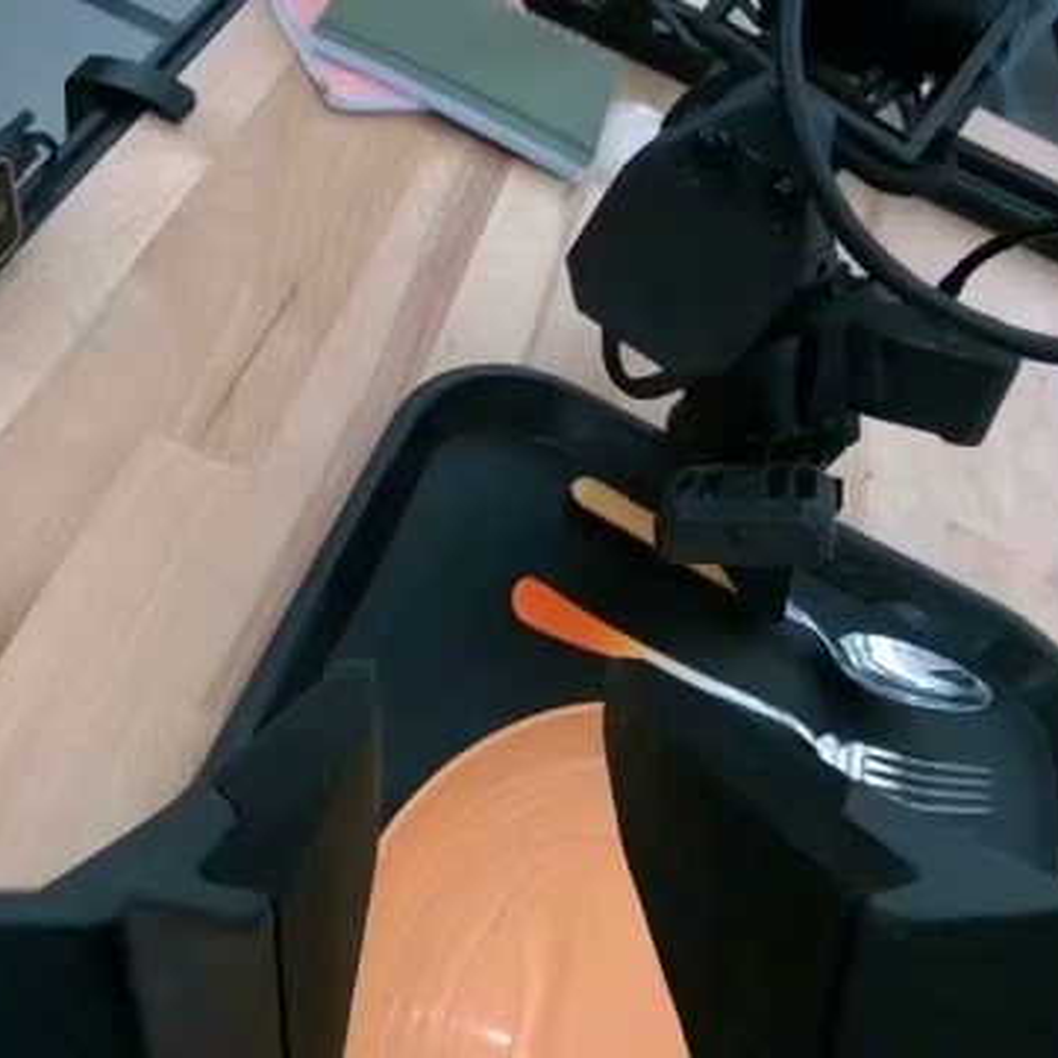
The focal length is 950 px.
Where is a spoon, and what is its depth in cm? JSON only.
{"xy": [900, 671], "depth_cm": 40.9}
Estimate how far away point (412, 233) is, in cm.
48.7
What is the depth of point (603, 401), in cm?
42.7
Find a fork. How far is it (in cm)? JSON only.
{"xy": [944, 789], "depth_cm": 38.8}
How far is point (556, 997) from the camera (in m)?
0.29
